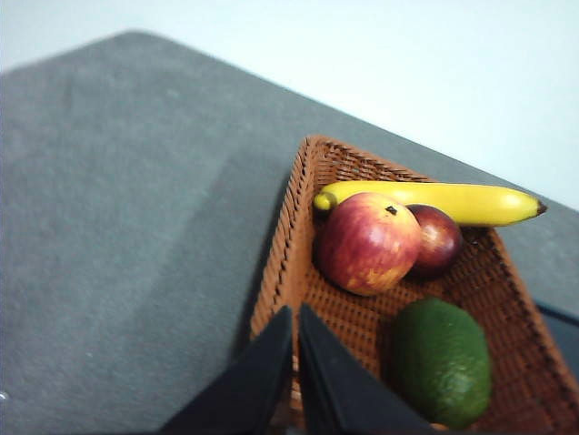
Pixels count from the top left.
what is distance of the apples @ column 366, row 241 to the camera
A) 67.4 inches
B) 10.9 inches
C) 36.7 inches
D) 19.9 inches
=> B)
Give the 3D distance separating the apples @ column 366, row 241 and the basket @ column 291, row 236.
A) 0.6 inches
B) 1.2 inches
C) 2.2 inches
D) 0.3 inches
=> C)
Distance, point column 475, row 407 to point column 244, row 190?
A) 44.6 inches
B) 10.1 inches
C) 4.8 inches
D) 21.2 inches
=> B)
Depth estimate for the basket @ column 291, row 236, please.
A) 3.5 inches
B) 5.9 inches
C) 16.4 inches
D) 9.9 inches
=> D)
